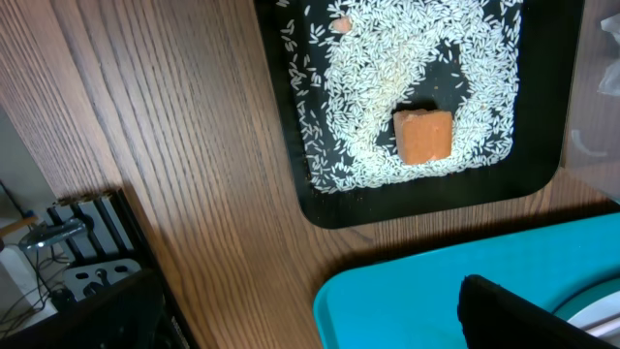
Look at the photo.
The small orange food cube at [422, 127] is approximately 40mm in width.
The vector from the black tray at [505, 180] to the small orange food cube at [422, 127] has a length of 101mm.
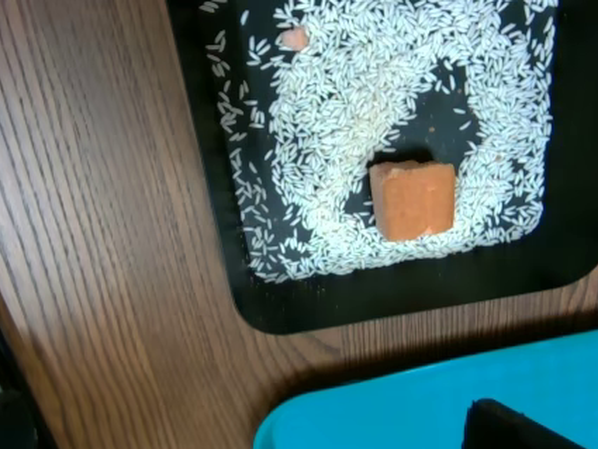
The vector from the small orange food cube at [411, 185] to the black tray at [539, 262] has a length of 105mm.
